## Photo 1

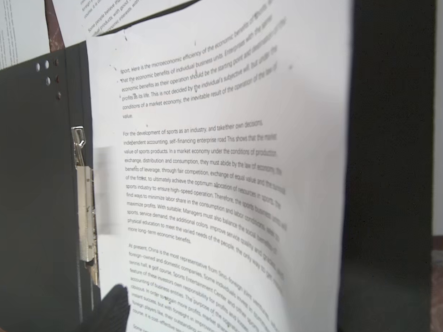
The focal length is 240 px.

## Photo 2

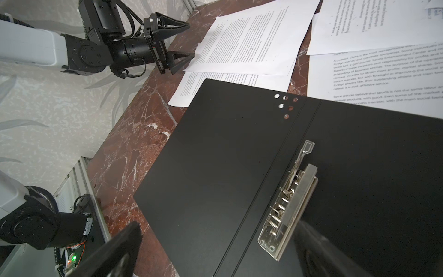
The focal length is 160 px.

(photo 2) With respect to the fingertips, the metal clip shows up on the right side of the frame.
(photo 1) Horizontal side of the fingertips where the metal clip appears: left
